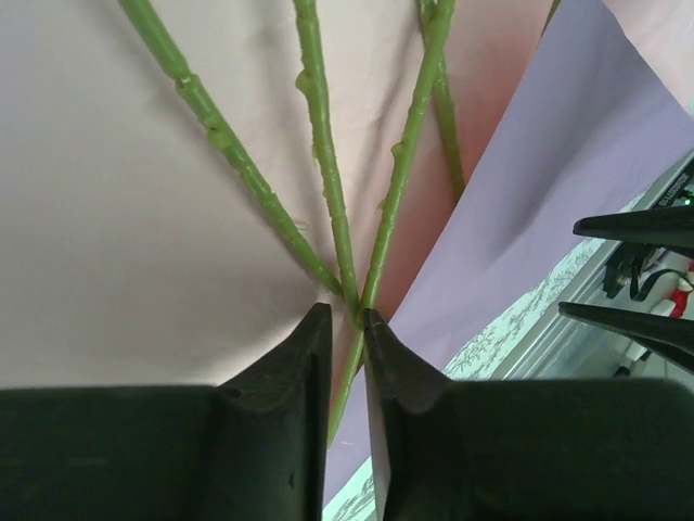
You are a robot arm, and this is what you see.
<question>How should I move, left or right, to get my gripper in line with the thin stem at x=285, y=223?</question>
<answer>Left.</answer>
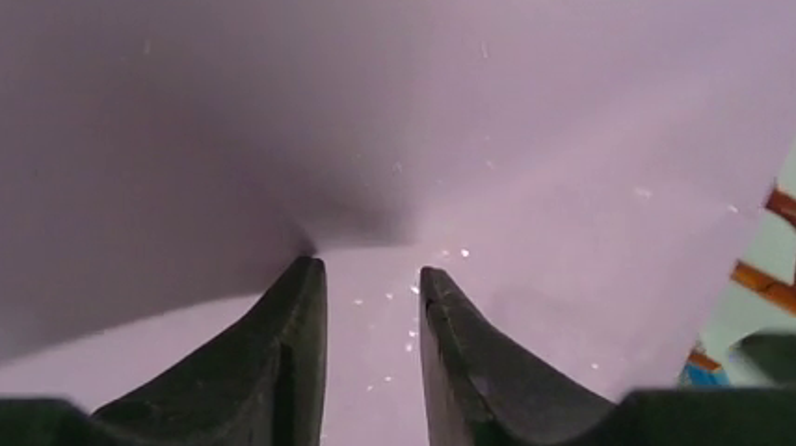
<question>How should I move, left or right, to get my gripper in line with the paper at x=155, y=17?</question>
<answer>Left.</answer>
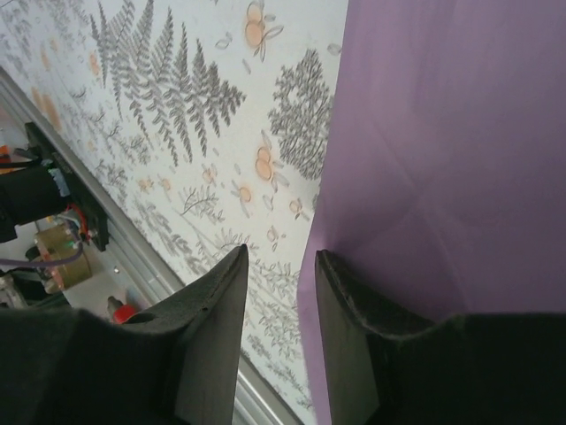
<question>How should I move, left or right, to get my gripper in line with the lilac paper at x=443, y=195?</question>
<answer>Right.</answer>
